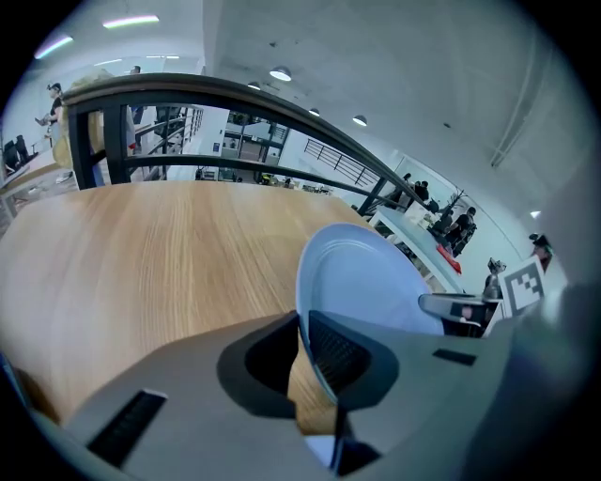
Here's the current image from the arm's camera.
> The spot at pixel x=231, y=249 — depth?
20.3cm
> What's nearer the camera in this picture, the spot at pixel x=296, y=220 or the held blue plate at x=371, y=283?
The held blue plate at x=371, y=283
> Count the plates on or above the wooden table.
One plate
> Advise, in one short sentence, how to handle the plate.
Grip the plate firmly by its rim and keep it steady while moving it.
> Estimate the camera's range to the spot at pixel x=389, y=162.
437.9cm
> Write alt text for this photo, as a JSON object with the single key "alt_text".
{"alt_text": "Fisheye view from a gripper holding a light blue plate by its rim at a wooden table, with people in a bright indoor space behind."}
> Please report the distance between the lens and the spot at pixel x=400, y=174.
442.6cm
